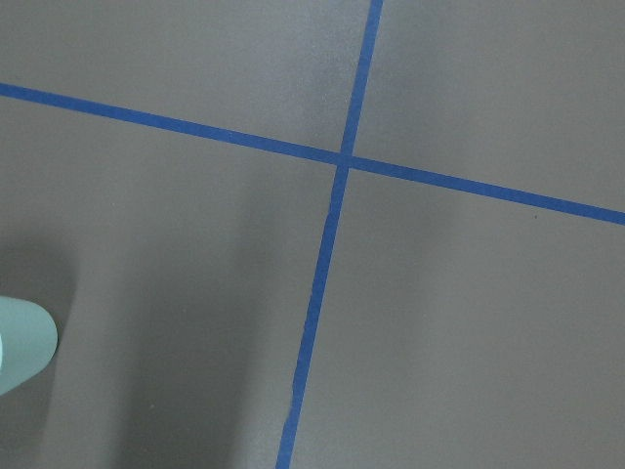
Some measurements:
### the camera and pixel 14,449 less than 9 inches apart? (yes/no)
no

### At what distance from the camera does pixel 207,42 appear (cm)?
around 37.3 centimeters

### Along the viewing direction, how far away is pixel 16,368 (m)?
around 0.274 meters

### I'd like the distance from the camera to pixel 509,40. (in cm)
around 38.4 centimeters

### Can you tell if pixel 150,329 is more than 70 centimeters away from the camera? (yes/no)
no

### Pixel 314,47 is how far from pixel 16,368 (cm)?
around 31.7 centimeters

